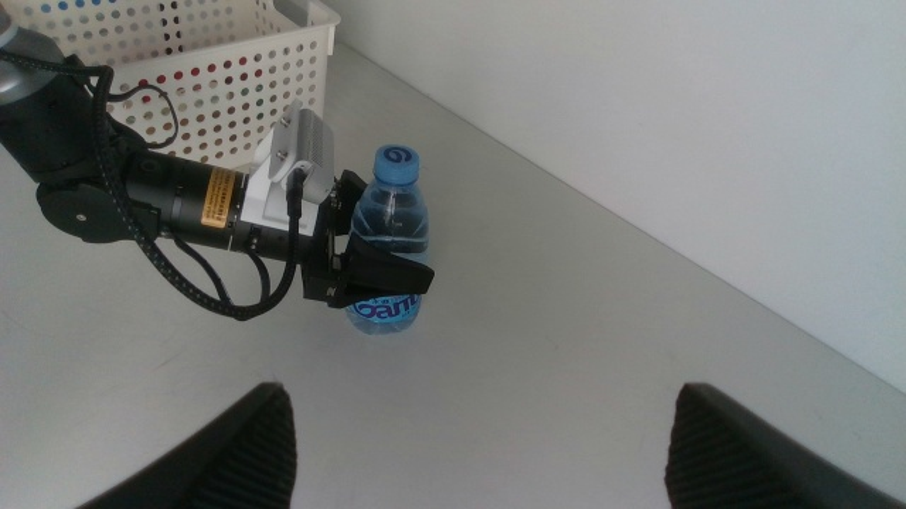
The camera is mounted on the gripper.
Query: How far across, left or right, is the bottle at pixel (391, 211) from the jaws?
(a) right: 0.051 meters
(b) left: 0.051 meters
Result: b
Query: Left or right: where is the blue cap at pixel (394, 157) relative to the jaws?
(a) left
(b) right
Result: a
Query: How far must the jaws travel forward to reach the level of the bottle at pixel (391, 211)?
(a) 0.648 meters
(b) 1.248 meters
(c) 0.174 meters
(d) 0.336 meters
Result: d
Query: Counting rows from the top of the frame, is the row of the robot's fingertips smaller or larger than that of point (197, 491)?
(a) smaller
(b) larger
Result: a
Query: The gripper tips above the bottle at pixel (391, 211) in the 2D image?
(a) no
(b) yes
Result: a
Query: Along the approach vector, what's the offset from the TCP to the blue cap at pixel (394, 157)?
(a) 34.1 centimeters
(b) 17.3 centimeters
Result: a
